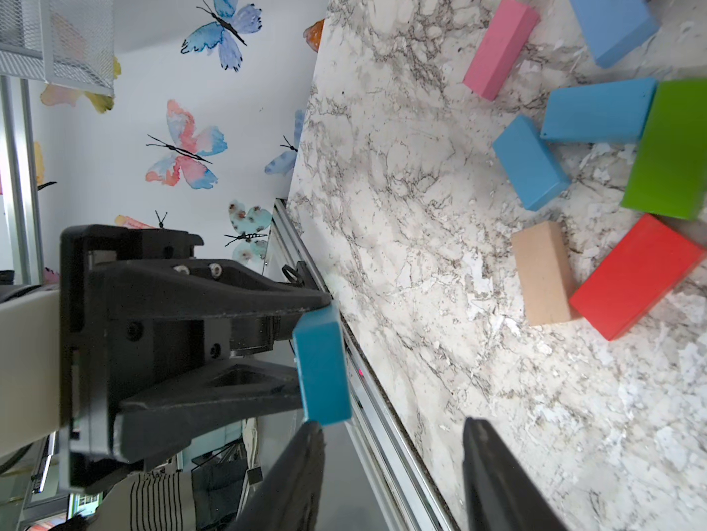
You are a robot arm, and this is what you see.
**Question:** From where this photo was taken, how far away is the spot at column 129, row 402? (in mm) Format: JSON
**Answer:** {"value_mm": 132}

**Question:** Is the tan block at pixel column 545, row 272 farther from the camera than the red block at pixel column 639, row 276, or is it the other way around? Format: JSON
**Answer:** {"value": "tan block"}

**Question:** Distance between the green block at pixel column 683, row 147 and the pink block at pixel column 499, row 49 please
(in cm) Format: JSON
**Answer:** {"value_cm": 14.1}

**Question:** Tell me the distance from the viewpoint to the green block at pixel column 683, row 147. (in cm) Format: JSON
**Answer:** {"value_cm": 14.3}

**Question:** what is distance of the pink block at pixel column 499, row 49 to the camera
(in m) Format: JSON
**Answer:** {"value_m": 0.233}

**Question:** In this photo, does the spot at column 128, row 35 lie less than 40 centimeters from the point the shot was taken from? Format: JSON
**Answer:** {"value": false}

